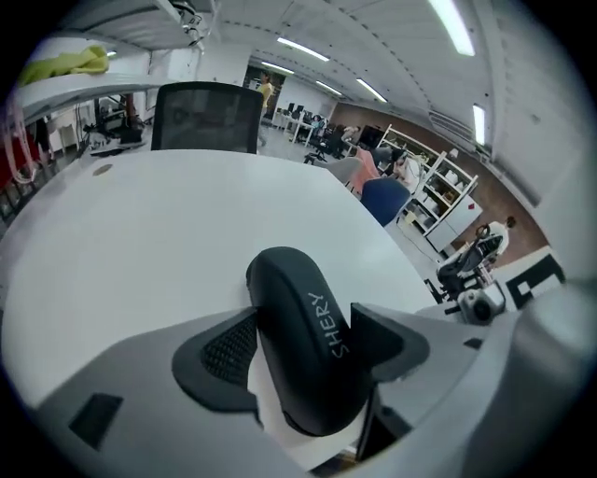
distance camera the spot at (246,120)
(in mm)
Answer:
roughly 513 millimetres
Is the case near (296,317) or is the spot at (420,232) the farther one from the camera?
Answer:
the spot at (420,232)
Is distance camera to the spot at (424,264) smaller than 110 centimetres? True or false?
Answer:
false
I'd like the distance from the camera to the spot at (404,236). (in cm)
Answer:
roughly 261.9 centimetres
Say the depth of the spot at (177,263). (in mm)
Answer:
roughly 133 millimetres
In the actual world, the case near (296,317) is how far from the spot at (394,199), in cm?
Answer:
roughly 123.6 centimetres
